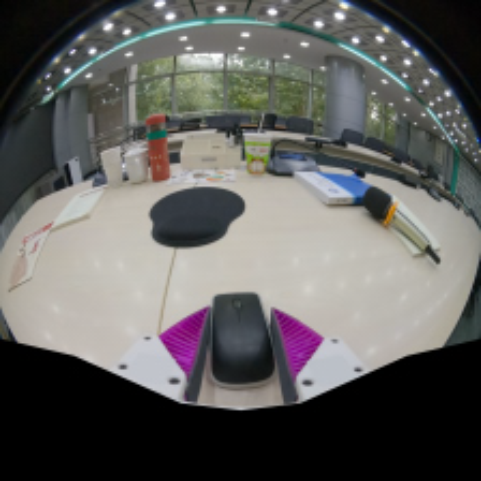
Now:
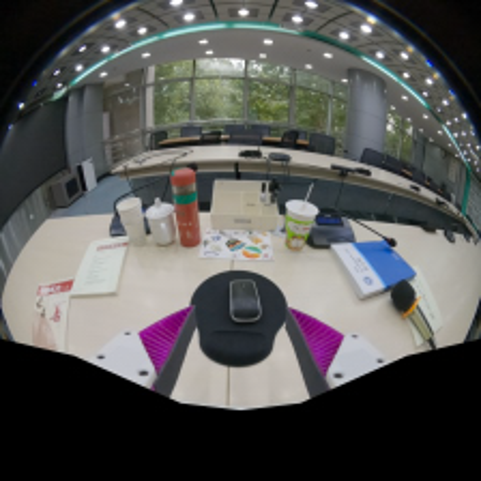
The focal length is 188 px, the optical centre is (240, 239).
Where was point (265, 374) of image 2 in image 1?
[216, 252]
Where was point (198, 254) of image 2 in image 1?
[166, 183]
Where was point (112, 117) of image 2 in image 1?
[97, 117]
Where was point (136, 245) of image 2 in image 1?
[114, 188]
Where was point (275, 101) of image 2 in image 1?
[257, 95]
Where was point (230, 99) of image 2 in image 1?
[212, 95]
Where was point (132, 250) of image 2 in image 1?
[109, 191]
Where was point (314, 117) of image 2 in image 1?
[296, 107]
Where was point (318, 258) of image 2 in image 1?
[281, 181]
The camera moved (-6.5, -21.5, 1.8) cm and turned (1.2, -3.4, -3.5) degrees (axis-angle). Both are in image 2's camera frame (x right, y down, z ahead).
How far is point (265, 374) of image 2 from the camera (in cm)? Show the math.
Same point in image 1: (216, 252)
Lens distortion: too large to triangulate
Depth by eye: about 26.7 cm
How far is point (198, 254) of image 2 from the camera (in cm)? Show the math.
Same point in image 1: (166, 183)
Lens distortion: too large to triangulate
Depth by eye: about 52.6 cm
